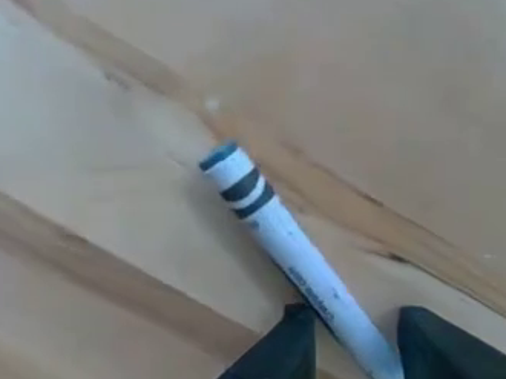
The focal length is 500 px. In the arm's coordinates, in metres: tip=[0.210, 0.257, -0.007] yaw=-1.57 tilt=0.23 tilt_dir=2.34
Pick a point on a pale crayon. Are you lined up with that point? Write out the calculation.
Pale crayon: pixel (281, 232)
Where the gripper would land: (367, 324)
Gap right in the picture ≈ -0.018 m
Gap up in the picture ≈ 0.023 m
Picture right, in the arm's axes = (cos(yaw), sin(yaw)) = (cos(-1.57), sin(-1.57)) = (0.001, -1.000)
Picture up, in the arm's axes = (-sin(yaw), cos(yaw)) = (1.000, 0.001)
Move = gap right × picture right + gap up × picture up = -0.018 × (0.001, -1.000) + 0.023 × (1.000, 0.001) = (0.023, 0.018) m
Target = tip + move = (0.210, 0.257) + (0.023, 0.018) = (0.233, 0.275) m
Length of the move = √(0.023² + 0.018²) = 0.029 m
Lined up (within 0.02 m)? 0.029 ≥ 0.02, so no
